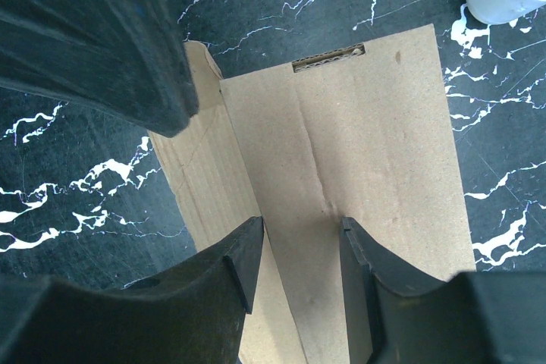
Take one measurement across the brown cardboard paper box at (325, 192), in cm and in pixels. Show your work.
Physical size ≈ 15.0 cm
Opposite edges: (183, 216), (458, 170)
Size in pixels = sqrt((458 - 183)^2 + (216 - 170)^2) = 279 px
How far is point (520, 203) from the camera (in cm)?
20.4
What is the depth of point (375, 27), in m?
0.178
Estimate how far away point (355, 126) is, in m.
0.139
